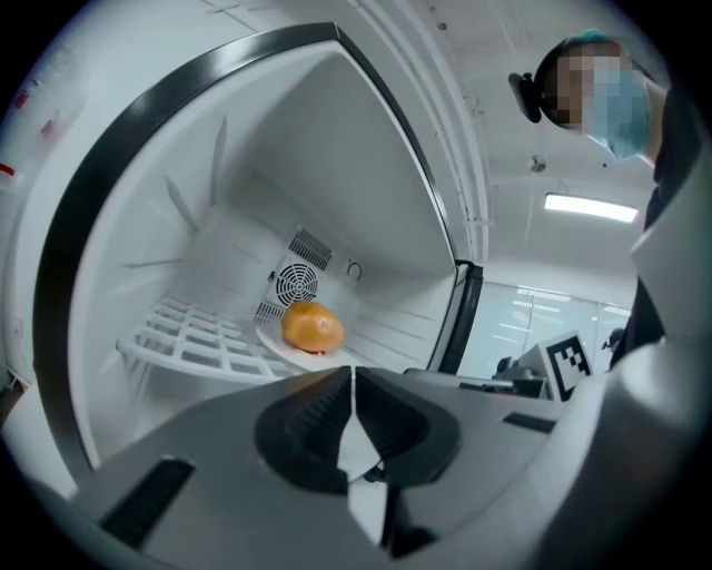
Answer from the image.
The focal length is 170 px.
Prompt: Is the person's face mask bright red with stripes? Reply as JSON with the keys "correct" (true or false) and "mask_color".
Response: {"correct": false, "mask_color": "light blue"}

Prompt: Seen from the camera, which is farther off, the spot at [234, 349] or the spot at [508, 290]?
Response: The spot at [508, 290].

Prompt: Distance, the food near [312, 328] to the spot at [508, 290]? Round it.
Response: 125 inches.

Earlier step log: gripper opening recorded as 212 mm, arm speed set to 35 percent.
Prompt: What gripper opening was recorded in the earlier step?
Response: The gripper opening was recorded as 212 mm.

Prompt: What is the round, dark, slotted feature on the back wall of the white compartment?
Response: It is a round vent grille, like a fan cover.

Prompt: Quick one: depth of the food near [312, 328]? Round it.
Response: 7 inches.

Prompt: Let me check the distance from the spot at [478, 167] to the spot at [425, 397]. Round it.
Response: 79 inches.

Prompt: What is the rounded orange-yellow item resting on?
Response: A white plate

